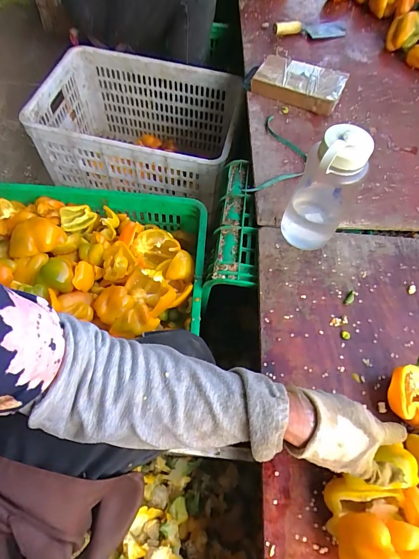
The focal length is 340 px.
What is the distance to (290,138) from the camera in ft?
2.336

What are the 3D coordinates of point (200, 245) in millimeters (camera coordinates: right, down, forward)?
(-17, -67, 667)

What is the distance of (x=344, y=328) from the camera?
1.744 ft

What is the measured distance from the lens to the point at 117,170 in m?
0.848

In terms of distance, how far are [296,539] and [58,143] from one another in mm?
880

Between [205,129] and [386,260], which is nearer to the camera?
[386,260]

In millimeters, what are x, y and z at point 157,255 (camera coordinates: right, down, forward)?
(-108, -49, 699)

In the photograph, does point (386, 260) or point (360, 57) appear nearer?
point (386, 260)

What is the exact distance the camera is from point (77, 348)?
32.7 cm

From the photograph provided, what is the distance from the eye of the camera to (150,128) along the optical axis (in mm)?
1057

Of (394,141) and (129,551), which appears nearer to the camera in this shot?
(129,551)

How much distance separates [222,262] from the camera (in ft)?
1.952

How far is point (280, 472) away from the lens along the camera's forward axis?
0.432 m

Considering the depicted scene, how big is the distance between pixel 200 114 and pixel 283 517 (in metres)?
0.948

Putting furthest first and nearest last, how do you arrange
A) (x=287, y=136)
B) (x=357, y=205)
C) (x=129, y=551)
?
(x=287, y=136) → (x=357, y=205) → (x=129, y=551)

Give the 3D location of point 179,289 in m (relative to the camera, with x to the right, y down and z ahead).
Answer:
(-0.058, 0.019, 0.664)

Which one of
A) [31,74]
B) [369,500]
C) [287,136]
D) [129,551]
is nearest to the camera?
[369,500]

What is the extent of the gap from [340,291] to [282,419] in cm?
30.4

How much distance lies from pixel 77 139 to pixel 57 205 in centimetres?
19.1

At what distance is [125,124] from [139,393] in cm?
96.1

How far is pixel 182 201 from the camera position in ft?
2.276

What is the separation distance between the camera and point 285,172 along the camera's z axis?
0.680 meters

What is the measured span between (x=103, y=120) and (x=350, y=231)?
2.784ft
